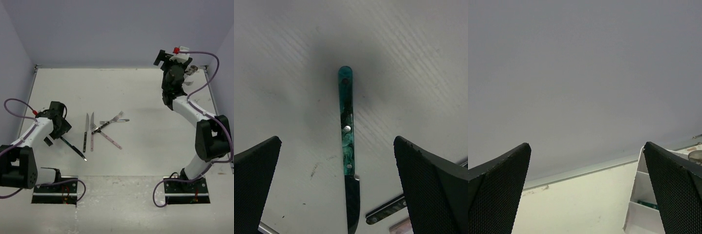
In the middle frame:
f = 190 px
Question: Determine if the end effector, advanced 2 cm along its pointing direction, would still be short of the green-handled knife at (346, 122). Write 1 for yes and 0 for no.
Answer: 1

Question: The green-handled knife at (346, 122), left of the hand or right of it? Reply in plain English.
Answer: To bring the tool in line with the green-handled knife at (346, 122), nudge it right.

